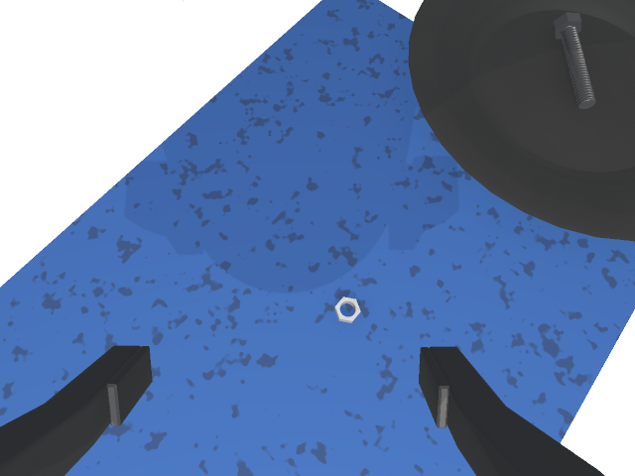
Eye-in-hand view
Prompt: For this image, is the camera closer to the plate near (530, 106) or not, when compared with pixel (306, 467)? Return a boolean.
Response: False

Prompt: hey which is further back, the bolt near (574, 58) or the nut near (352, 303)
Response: The bolt

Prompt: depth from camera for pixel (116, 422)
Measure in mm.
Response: 100 millimetres

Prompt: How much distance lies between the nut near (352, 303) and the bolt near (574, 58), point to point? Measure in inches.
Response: 6.9 inches

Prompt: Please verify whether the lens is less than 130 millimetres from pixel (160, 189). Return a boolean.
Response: False

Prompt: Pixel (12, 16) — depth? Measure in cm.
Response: 24.3 centimetres

